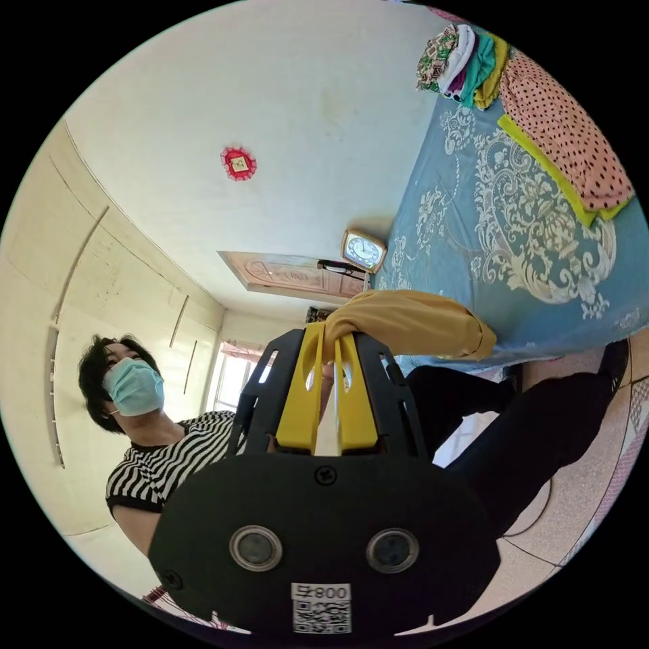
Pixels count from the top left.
**Please report the distance between the lens and the point at (x=314, y=190). Use feet. Roughly is fine.**
4 feet, roughly.

**Please report the distance between the lens and the point at (x=268, y=238). Use feet. Roughly is fine.**
6 feet, roughly.

**Please report the distance between the lens and the point at (x=227, y=224). Use feet. Roughly is fine.**
5 feet, roughly.

**Please report the distance between the lens and the point at (x=366, y=211). Use feet. Roughly is fine.**
4 feet, roughly.

**Please report the distance between the lens and the point at (x=318, y=218). Use feet. Roughly is fine.**
5 feet, roughly.

